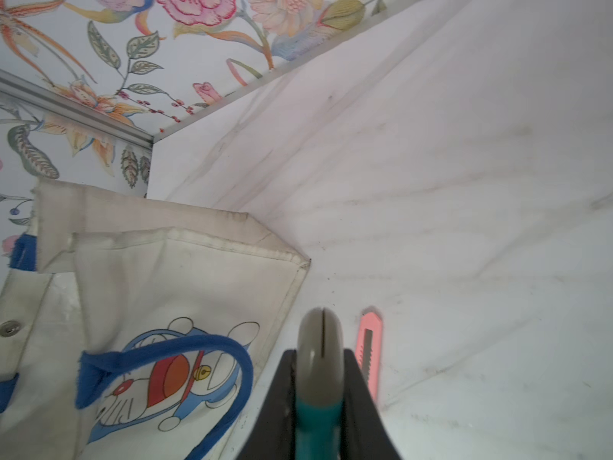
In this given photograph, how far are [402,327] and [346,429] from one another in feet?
0.748

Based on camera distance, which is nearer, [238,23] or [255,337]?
[255,337]

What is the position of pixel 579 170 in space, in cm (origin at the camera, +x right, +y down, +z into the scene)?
(23.1, -4.7, 20.7)

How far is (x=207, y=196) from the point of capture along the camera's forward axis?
0.488m

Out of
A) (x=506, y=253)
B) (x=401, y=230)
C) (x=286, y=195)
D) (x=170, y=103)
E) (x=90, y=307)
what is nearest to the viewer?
(x=90, y=307)

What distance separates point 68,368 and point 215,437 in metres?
0.180

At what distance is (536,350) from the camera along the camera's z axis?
0.209m

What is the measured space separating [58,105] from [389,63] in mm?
661

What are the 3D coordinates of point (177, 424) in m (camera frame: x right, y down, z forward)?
(-0.152, 0.215, 0.320)

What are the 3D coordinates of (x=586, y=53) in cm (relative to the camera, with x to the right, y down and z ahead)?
(24.9, -14.6, 21.3)

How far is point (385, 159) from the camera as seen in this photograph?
0.303 metres

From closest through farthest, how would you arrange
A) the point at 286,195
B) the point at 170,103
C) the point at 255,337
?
the point at 255,337
the point at 286,195
the point at 170,103

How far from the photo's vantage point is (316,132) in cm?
36.7

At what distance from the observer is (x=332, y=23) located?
0.379 m

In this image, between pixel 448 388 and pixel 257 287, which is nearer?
pixel 448 388

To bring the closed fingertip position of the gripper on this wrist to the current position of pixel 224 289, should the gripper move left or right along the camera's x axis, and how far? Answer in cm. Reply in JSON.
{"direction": "left", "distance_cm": 8.9}

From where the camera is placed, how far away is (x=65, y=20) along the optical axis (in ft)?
1.293

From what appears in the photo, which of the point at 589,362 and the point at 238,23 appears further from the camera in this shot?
the point at 238,23

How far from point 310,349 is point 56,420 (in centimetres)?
41.0

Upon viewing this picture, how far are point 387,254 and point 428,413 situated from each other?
5.75 inches

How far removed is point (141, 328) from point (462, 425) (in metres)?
0.288

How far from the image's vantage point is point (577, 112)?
212 mm

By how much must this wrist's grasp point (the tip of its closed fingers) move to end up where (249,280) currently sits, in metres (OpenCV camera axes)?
(-0.067, 0.004, 0.191)

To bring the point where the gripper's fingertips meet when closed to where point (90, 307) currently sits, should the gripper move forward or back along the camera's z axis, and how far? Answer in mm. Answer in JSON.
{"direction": "forward", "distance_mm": 75}

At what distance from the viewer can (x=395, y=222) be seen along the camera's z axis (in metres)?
0.287

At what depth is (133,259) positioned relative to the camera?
198 millimetres

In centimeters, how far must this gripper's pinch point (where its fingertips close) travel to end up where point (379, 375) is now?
21.6
